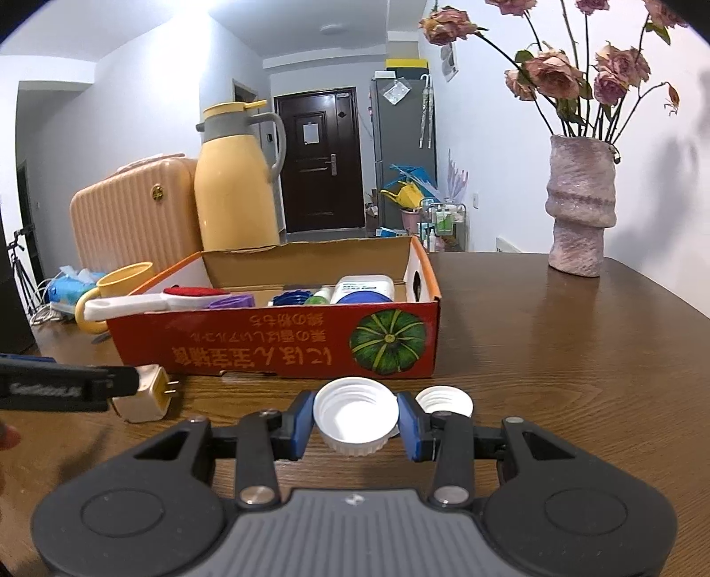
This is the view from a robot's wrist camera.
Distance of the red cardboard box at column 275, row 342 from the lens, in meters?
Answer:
0.263
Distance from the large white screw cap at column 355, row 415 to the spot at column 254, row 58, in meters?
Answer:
4.780
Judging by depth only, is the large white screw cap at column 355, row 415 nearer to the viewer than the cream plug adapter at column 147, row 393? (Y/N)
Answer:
Y
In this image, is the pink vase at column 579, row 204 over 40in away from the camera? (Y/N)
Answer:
N
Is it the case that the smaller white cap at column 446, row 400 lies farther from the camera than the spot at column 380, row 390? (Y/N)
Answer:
Y
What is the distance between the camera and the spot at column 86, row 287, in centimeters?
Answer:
42.7
